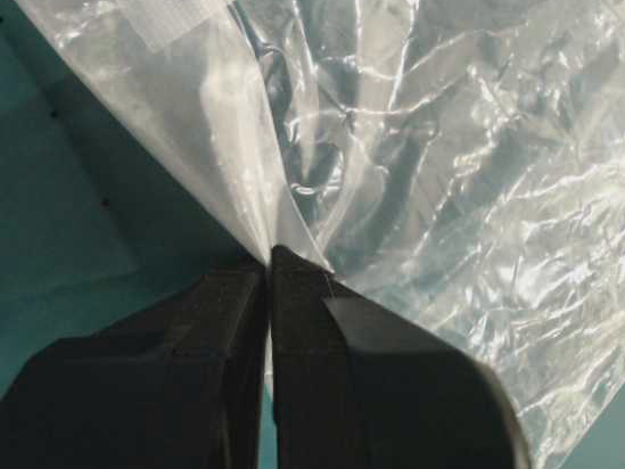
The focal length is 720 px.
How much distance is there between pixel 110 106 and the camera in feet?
0.516

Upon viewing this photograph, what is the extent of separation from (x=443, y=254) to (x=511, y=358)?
0.038 meters

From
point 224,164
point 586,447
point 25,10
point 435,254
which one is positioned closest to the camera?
point 25,10

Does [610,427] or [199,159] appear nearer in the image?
[199,159]

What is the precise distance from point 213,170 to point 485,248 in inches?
3.16

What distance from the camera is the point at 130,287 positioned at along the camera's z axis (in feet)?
0.485

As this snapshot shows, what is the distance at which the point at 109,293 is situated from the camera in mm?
146

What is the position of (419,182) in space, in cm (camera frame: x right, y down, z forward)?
(2.8, -1.4, 19.0)

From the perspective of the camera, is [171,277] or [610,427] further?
[610,427]

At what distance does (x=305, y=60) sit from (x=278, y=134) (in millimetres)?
19

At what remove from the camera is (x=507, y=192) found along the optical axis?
203 millimetres

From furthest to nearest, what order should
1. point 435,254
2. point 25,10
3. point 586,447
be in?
1. point 586,447
2. point 435,254
3. point 25,10

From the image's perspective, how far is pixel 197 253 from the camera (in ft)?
0.512

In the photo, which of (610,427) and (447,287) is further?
(610,427)

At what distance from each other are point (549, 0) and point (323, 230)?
9.6cm

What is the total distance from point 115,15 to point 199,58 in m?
0.020

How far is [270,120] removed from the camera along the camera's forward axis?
171mm

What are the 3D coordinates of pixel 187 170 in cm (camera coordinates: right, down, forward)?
(-2.8, -1.5, 16.4)

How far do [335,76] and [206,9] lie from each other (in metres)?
0.035

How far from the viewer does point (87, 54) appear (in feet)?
0.515

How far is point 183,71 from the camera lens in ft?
0.532

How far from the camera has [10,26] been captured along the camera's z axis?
0.440 ft

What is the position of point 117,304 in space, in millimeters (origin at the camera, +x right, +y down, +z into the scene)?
(-40, 14, 147)
